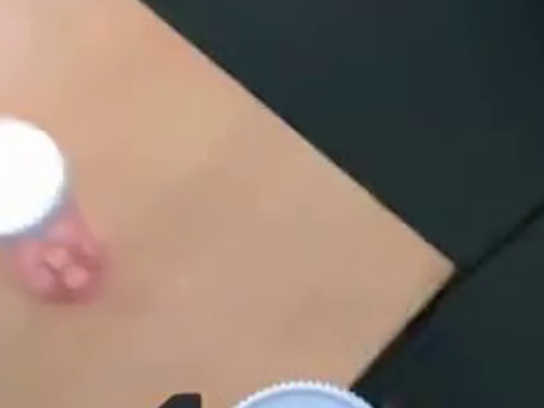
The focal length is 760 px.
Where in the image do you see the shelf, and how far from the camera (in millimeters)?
(220, 220), 220 millimeters

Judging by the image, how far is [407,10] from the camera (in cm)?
30.4

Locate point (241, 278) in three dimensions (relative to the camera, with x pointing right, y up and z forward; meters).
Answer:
(-0.009, -0.021, 0.214)

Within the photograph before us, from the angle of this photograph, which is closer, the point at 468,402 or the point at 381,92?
the point at 468,402

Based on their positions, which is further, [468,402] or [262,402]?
[468,402]

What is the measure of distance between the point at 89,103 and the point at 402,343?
0.127 meters

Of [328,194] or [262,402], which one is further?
[328,194]

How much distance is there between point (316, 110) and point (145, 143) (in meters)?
0.080

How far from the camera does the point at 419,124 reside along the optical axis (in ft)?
0.938

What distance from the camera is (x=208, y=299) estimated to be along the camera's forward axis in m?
0.211

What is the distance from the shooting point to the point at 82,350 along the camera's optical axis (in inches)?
8.00

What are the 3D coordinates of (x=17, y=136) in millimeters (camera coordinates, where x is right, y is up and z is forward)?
(-54, 14, 159)

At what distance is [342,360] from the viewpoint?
0.207 metres

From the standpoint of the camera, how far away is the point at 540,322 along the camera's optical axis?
0.259 meters

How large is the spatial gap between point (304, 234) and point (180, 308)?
1.64 inches

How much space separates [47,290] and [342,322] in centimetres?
8.2

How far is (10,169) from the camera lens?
0.511 ft

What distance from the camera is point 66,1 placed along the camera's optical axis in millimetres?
245
